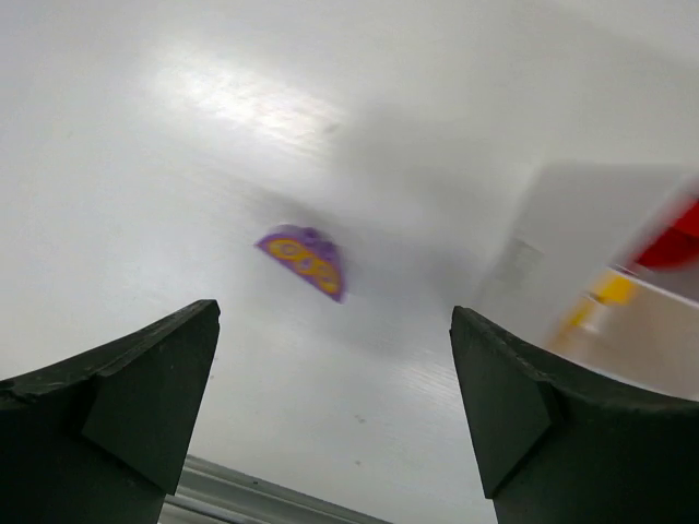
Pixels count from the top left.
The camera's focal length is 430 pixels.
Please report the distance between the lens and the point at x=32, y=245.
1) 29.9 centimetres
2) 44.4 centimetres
1)
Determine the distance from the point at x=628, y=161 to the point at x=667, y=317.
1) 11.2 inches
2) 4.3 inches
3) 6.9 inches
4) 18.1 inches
2)
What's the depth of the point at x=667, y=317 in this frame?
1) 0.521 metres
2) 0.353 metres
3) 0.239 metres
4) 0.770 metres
3)
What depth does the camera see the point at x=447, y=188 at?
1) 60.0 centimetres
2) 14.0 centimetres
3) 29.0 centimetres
3)
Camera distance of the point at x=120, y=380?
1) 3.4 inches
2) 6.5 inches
1)
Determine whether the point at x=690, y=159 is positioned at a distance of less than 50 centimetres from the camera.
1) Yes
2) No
1)
